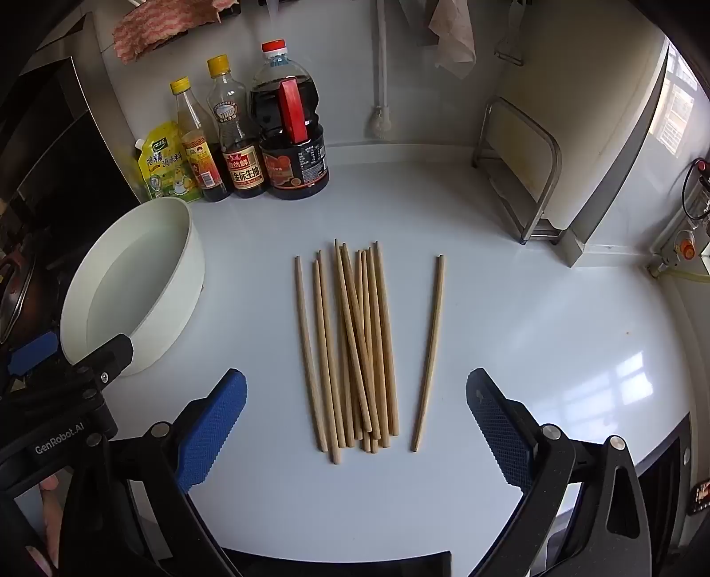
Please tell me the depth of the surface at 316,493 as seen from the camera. 21.0 cm
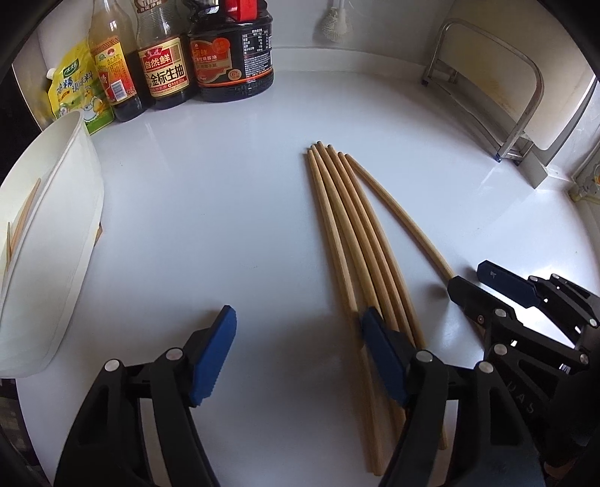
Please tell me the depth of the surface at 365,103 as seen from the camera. 23.5 cm
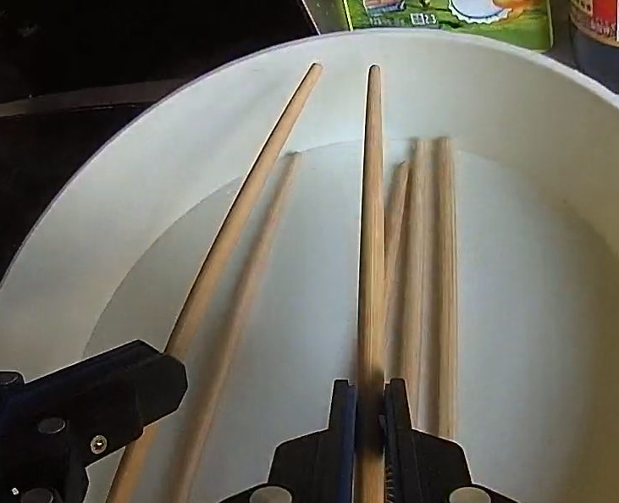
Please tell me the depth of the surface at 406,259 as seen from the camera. 19.7 cm
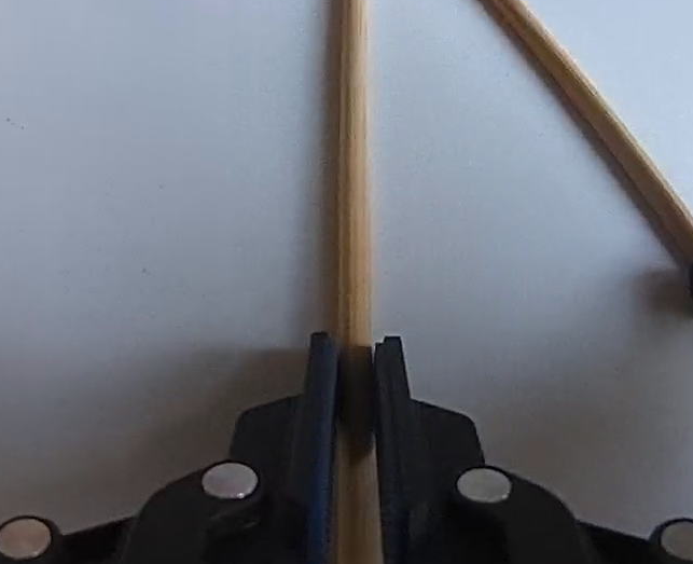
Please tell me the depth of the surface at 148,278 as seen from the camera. 13.6 cm
